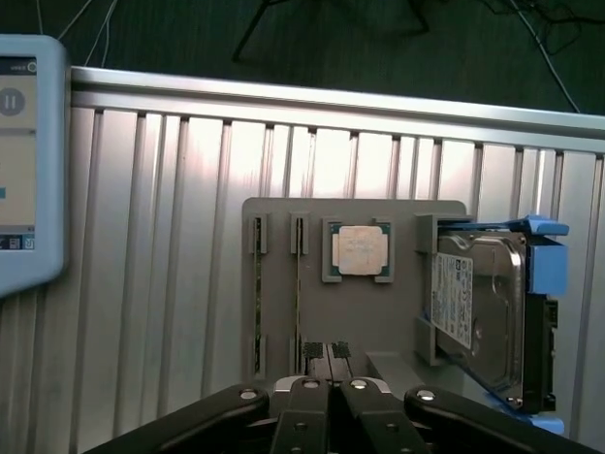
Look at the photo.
By my estimate, pixel (31, 108) is 32 cm from the camera.
In this image, the depth of pixel (142, 290) is roughly 35 cm.
The z-distance from the camera to pixel (55, 355) is 35 cm.
The depth at pixel (552, 241) is 21 cm.
In this image, the depth of pixel (223, 273) is roughly 35 cm.
The depth of pixel (194, 349) is 35 cm.
The range from the camera to pixel (443, 221) is 32 cm.
